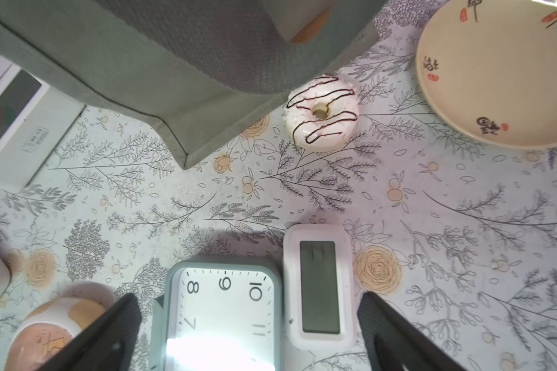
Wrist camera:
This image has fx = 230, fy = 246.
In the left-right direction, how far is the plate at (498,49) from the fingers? Right: 9 inches.
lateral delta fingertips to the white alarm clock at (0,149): Left: 11 inches.
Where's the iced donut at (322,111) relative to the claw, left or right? Right.
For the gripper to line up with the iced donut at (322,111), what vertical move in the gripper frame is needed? Up: 2 inches.
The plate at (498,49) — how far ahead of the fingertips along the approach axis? 7 inches.
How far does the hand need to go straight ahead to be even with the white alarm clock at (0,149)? 7 inches.
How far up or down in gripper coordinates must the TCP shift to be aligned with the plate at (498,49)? Up: 4 inches.
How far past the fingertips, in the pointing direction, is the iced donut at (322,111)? 6 inches.
